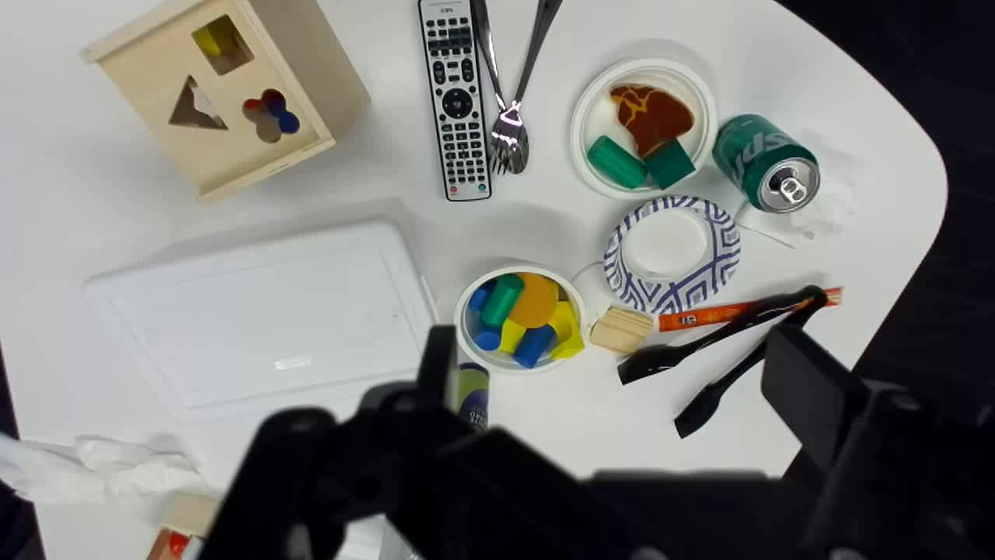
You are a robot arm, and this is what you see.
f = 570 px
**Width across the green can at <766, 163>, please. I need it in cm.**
Something like 6.5 cm.

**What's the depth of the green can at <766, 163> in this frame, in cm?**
51.0 cm or so.

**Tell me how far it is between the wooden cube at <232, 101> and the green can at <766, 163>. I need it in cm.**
Best guess: 45.5 cm.

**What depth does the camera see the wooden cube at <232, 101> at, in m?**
0.450 m, roughly.

